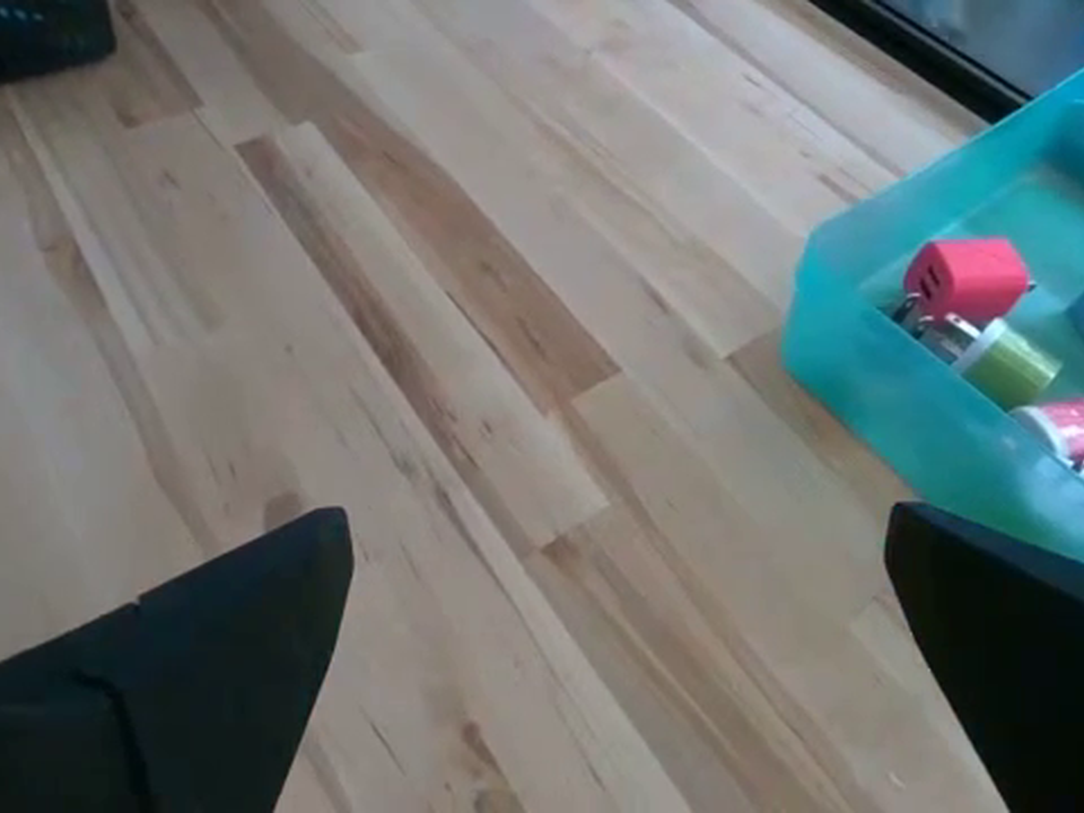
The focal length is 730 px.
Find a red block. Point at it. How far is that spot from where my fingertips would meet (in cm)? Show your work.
Where the fingertips would meet: at (637, 530), depth ≈ 10.9 cm
Red block: at (969, 281), depth ≈ 33.2 cm
Ahead = object depth - fingertip depth = 33.2 - 10.9 = 22.3 cm
Right of the fingertips ≈ 17.4 cm
Down from the fingertips ≈ -7.6 cm
Total distance = √(ahead² + right² + down²) = √(22.3² + 17.4² + (-7.6)²) = 29.3 cm
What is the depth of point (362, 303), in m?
0.34
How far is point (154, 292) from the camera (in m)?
0.33
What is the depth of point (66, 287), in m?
0.33
